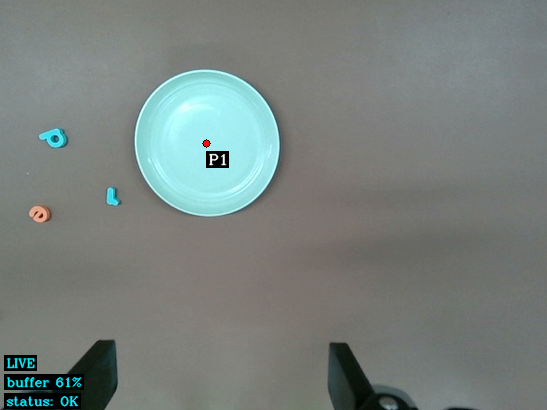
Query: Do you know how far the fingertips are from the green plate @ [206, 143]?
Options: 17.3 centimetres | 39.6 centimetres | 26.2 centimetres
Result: 39.6 centimetres
